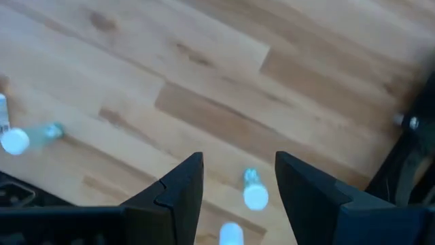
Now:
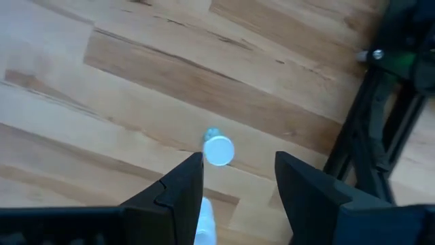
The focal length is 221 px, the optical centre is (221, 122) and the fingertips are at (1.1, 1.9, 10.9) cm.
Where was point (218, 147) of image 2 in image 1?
[255, 194]
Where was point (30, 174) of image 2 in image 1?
[106, 186]
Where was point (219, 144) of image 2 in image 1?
[257, 193]
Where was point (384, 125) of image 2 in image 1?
[414, 187]
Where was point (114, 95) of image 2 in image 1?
[174, 134]
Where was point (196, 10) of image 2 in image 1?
[247, 71]
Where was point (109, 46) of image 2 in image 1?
[175, 95]
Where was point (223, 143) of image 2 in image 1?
[260, 192]
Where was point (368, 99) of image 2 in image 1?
[399, 160]
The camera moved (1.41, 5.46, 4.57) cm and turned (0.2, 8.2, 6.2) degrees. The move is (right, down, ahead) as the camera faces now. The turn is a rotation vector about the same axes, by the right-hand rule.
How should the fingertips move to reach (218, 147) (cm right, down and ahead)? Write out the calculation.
Same point in image 1: (255, 194)
Lens distortion: small
Corrected for the turn = (255, 194) rotated by (-0.2, -8.2, -6.2) degrees = (231, 191)
Disparity in y = 191 - 147 = 44 px
Pixels from centre = 191 - 122 = 69 px
Depth = (focal length · move down - pixels from centre · move ahead) / disparity = (221 · 5.46 - 69 · 4.57) / 44 = (1206.66 - 315.33) / 44 = 891.33 / 44 = 20.3 cm
Right of the camera = (x - centre x) · depth / focal length = (218 - 221) · 20.3 / 221 = -0.3 cm
Down from the camera = (y - centre y) · depth / focal length = (147 - 122) · 20.3 / 221 = 2.3 cm
From the fingertips = (right, down, depth) - fingertips = (-0.3, 2.3, 20.3) - (1.1, 1.9, 10.9) = (-1.4, 0.4, 9.4) cm
Would closing now pinch that exact spot? no
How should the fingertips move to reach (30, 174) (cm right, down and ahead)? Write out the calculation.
Same point in image 1: (106, 186)
Lens distortion: small
Corrected for the turn = (106, 186) rotated by (-0.2, -8.2, -6.2) degrees = (71, 208)
Disparity in x = 71 - 30 = 41 px
Pixels from centre = 71 - 221 = -150 px
Depth = (focal length · move right - pixels from centre · move ahead) / disparity = (221 · 1.41 - (-150) · 4.57) / 41 = (311.61 - (-685.5)) / 41 = 997.11 / 41 = 24.3 cm
Right of the camera ≈ -21.4 cm
Down from the camera ≈ 5.8 cm
From the fingertips = (right, down, depth) - fingertips = (-21.4, 5.8, 24.3) - (1.1, 1.9, 10.9) = (-22.5, 3.9, 13.4) cm
Would closing now pinch that exact spot? no
